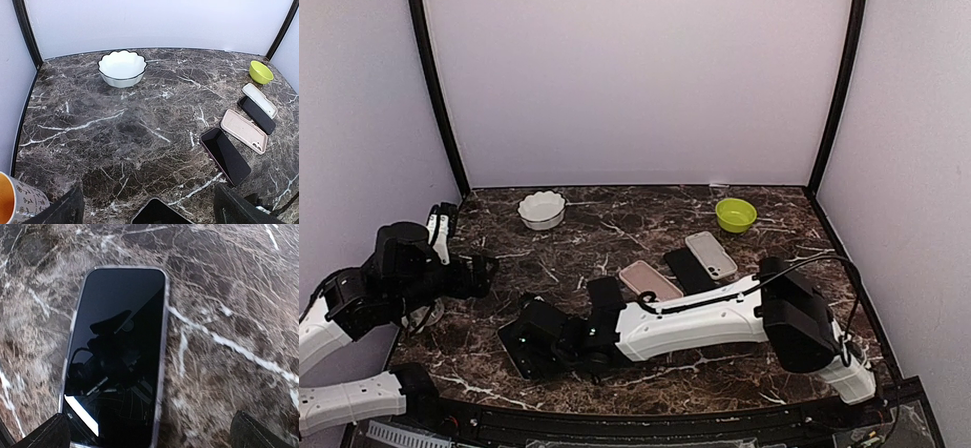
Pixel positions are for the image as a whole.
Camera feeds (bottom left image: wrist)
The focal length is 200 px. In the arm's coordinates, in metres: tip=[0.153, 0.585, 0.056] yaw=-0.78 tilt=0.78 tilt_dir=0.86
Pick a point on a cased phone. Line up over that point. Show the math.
Cased phone: pixel (115, 362)
Going straight down, the gripper lands at: (153, 419)
Gap right in the image: about -0.028 m
Gap up in the image: about 0.040 m
Image right, in the arm's axes = (cos(yaw), sin(yaw)) = (cos(-0.78), sin(-0.78)) = (0.711, -0.703)
Image up, in the arm's axes = (-sin(yaw), cos(yaw)) = (0.703, 0.711)
Move = gap right * image right + gap up * image up = -0.028 * (0.711, -0.703) + 0.040 * (0.703, 0.711) = (0.008, 0.048) m
Goal = tip + move = (0.153, 0.585) + (0.008, 0.048) = (0.161, 0.633) m
Distance to move = sqrt(0.008^2 + 0.048^2) = 0.049 m
Lined up before moving (within 0.02 m)? 0.049 >= 0.02, so no
